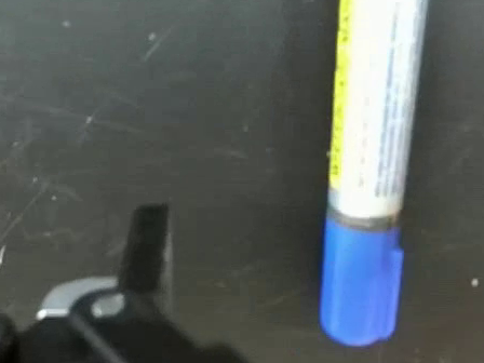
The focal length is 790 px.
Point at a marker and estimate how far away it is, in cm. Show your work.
Pixel: (381, 31)
Opposite edges: (334, 69), (420, 76)
Span in pixels = sqrt((420 - 334)**2 + (76 - 69)**2) = 86 px
Physical span ~ 1.9 cm
Depth = focal length * physical span / span in pixels = 790 * 1.9 / 86 = 17.5 cm
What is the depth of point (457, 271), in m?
0.210
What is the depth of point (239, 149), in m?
0.195
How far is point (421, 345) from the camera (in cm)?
22.1
